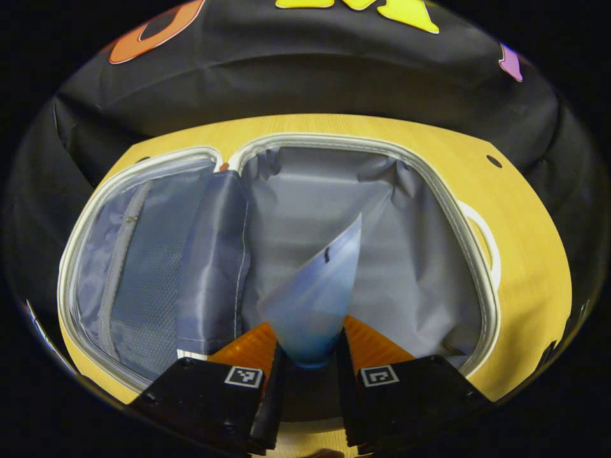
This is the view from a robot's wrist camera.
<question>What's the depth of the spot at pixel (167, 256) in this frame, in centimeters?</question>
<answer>~14.6cm.</answer>
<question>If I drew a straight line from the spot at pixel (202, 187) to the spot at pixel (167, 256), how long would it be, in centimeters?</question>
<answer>~8.9cm.</answer>
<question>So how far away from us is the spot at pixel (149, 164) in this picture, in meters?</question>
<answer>~0.185m.</answer>
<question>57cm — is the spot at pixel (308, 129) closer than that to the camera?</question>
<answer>Yep.</answer>
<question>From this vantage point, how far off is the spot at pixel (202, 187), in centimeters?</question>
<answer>~18.9cm.</answer>
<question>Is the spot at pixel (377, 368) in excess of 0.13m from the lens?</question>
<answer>Nope.</answer>
